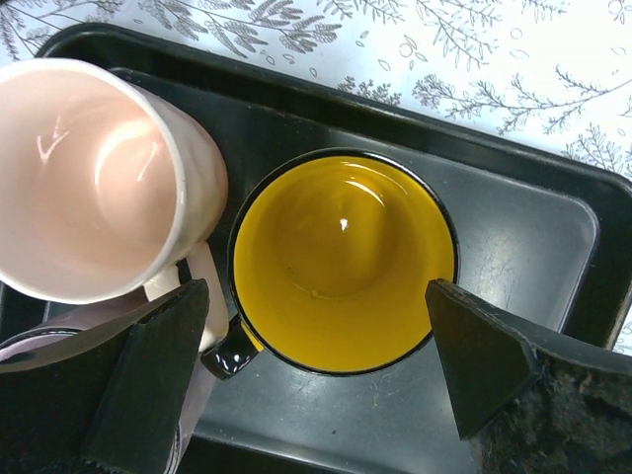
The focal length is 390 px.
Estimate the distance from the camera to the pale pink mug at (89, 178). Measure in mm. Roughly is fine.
207 millimetres.
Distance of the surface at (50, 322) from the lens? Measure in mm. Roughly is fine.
154 millimetres.
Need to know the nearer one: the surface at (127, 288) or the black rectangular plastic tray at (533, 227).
The surface at (127, 288).
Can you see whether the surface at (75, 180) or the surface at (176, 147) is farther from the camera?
The surface at (75, 180).
